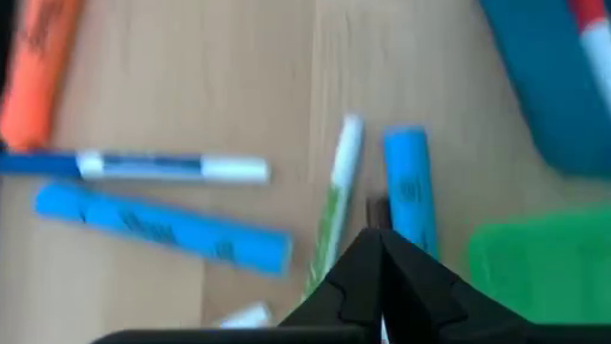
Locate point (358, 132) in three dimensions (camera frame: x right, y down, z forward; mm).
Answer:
(23, -16, 163)

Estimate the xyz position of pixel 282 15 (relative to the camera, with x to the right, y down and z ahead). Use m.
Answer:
(-0.010, -0.070, 0.176)

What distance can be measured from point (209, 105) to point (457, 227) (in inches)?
4.72

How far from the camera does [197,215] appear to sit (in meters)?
0.167

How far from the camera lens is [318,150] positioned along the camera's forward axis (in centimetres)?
16.7

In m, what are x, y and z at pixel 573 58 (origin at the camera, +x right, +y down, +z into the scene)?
(0.104, -0.044, 0.141)

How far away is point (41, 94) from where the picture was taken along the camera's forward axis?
0.614 ft

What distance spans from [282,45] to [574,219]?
142 millimetres

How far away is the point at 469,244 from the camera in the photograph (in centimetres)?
15.2

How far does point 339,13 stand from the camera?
171 mm

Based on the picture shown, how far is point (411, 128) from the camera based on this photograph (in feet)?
0.526

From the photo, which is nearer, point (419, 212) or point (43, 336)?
point (419, 212)

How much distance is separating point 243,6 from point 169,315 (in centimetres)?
14.1

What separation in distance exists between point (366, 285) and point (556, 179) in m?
0.118

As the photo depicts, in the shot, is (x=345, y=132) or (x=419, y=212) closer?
(x=419, y=212)

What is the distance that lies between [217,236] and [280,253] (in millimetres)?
27

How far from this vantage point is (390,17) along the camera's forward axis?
166mm

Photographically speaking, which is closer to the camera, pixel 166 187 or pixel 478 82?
pixel 478 82

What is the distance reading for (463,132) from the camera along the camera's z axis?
15.6 cm

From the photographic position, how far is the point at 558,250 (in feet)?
0.475

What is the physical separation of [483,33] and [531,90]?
0.033 metres
